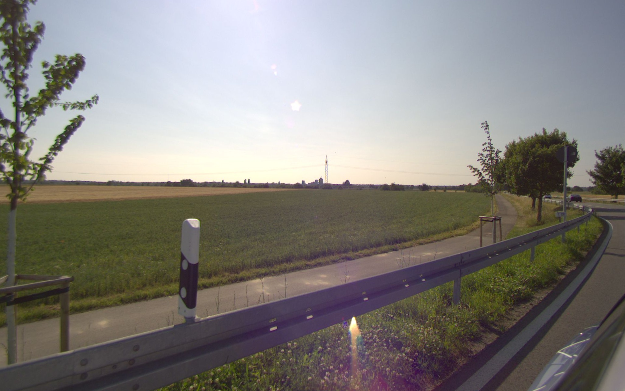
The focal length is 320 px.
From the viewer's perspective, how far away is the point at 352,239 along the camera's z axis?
1939 cm

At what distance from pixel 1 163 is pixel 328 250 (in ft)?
47.7

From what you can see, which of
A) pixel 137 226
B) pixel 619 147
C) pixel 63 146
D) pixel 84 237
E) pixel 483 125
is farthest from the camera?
pixel 619 147

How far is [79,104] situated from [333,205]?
4980 centimetres

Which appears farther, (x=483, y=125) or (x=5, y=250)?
(x=5, y=250)

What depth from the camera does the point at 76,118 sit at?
418 centimetres

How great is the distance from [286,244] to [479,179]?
10016 millimetres

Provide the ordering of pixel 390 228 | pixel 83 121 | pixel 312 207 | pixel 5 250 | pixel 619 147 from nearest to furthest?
pixel 83 121, pixel 5 250, pixel 390 228, pixel 312 207, pixel 619 147

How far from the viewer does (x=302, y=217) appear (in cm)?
3258

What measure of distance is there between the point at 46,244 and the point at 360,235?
693 inches

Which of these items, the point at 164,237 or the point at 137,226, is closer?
the point at 164,237

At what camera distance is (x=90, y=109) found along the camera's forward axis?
3.75 metres

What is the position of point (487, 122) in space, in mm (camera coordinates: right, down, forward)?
(7014, -2601, 12630)

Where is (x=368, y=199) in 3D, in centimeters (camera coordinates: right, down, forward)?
(1380, 168, 7437)

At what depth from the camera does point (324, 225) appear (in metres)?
25.1

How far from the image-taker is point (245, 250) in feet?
50.5

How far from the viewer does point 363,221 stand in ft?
98.9

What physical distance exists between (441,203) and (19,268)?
61.2 metres

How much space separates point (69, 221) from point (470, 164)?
2894cm

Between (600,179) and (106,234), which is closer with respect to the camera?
(106,234)

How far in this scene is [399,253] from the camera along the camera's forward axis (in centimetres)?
1755

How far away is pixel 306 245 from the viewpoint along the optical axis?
17470mm

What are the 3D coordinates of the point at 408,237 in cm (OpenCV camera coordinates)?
(683, 300, 2199)
